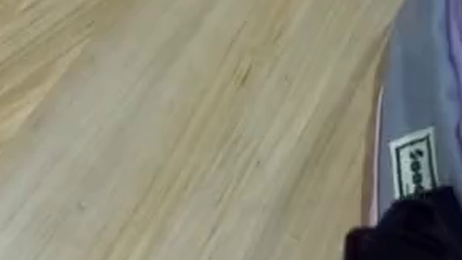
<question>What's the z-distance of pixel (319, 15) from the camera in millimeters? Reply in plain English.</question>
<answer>Depth: 321 millimetres.</answer>
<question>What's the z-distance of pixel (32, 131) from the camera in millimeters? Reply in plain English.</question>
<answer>The camera is 303 millimetres from pixel (32, 131).</answer>
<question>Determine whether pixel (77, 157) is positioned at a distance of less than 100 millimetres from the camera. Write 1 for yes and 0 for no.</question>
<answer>0</answer>
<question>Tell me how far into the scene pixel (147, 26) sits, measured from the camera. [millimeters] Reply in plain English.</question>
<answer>328 millimetres, roughly.</answer>
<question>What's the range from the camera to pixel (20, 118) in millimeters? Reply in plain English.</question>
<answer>About 307 millimetres.</answer>
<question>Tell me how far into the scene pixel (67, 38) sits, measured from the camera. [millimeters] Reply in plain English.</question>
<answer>Estimated at 328 millimetres.</answer>
